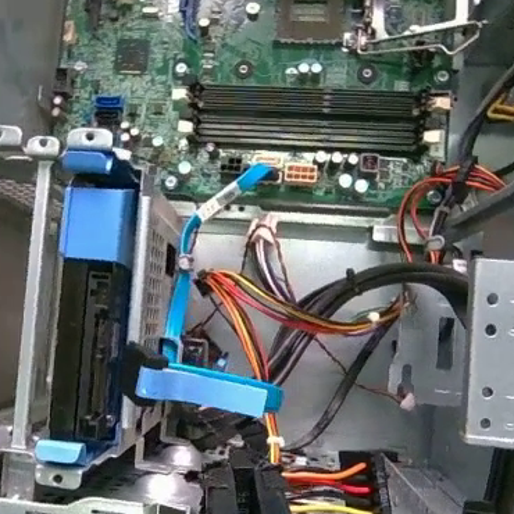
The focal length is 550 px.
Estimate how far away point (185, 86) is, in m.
0.34
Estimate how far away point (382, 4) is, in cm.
32.7
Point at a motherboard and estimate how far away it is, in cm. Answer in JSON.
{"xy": [221, 61], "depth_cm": 34.4}
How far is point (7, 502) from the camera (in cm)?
18.7
